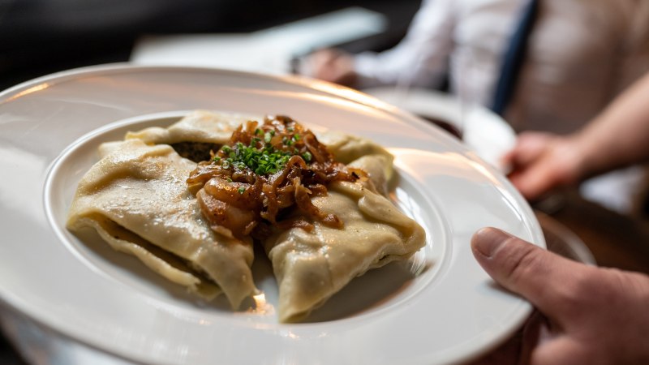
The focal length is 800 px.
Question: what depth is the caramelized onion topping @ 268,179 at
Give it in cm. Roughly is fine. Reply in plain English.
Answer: The camera is 38 centimetres from the caramelized onion topping @ 268,179.

